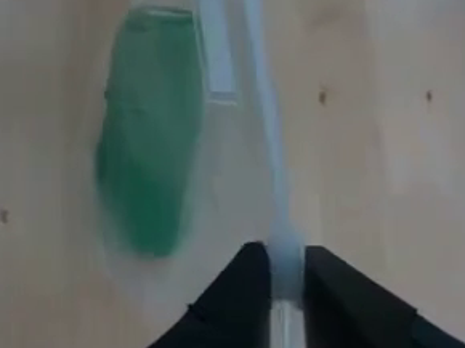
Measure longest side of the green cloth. 12.3 centimetres
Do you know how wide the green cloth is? 4.6 centimetres
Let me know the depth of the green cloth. 25.4 centimetres
